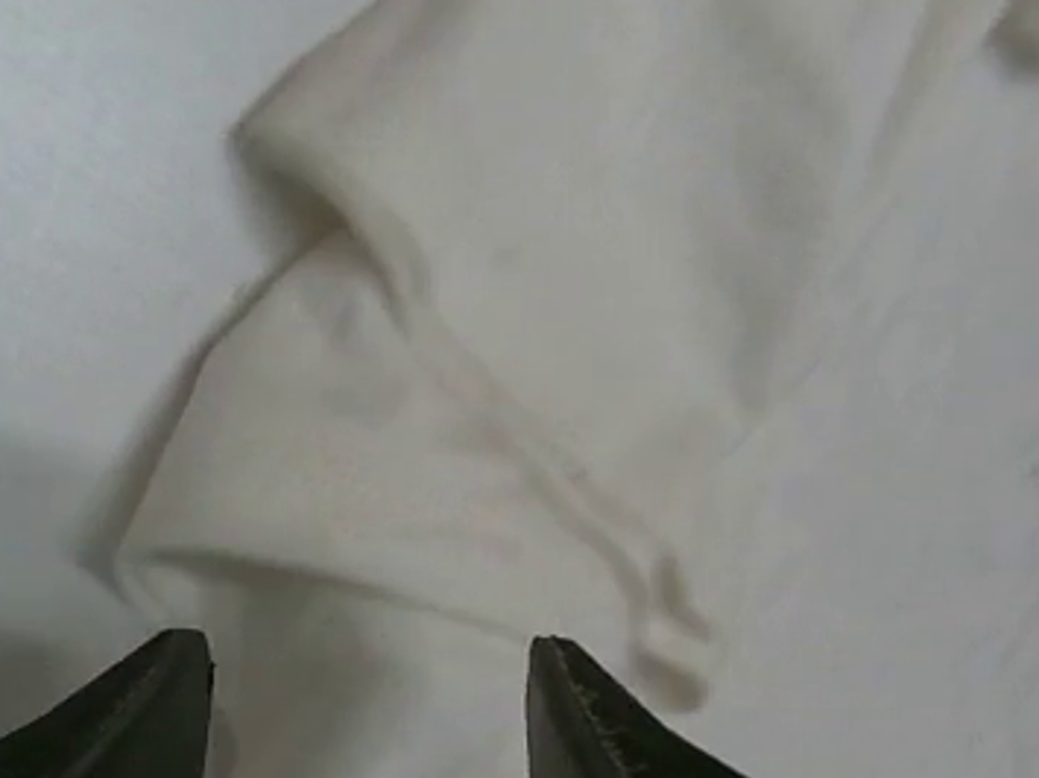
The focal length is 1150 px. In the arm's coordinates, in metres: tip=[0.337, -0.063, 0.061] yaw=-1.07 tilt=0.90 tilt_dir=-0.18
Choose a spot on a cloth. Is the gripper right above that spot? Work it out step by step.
Cloth: at (768, 343)
Going straight down, the gripper lands at: (186, 581)
Error right in the image ≈ 0.142 m
Error up in the image ≈ 0.033 m
Image right, in the arm's axes = (cos(yaw), sin(yaw)) = (cos(-1.07), sin(-1.07)) = (0.480, -0.877)
Image up, in the arm's axes = (-sin(yaw), cos(yaw)) = (0.877, 0.480)
Move = error right * image right + error up * image up = 0.142 * (0.480, -0.877) + 0.033 * (0.877, 0.480) = (0.097, -0.109) m
New position = tip + move = (0.337, -0.063) + (0.097, -0.109) = (0.434, -0.172) m
Distance to move = sqrt(0.097^2 + (-0.109)^2) = 0.146 m
Lined up (within 0.02 m)? 0.146 >= 0.02, so no
